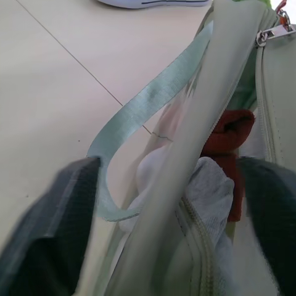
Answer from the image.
The spot at pixel (109, 103) closer than 700 millimetres to the lens? (Y/N)
Y.
What distance is the spot at pixel (75, 182) from the camera at?
73 millimetres.
So how far is the spot at pixel (75, 182) from the spot at pixel (66, 206)?
10 millimetres.
What is the distance between the camera and the spot at pixel (68, 180)?
74 millimetres.
Is it the spot at pixel (20, 173) or the spot at pixel (69, 62) that's farther from the camera?
The spot at pixel (69, 62).
Does the spot at pixel (66, 206) fall at a range of less than 100 millimetres from the camera? (Y/N)
Y.
How far does the camera sit from the spot at pixel (278, 196)?
74 millimetres.
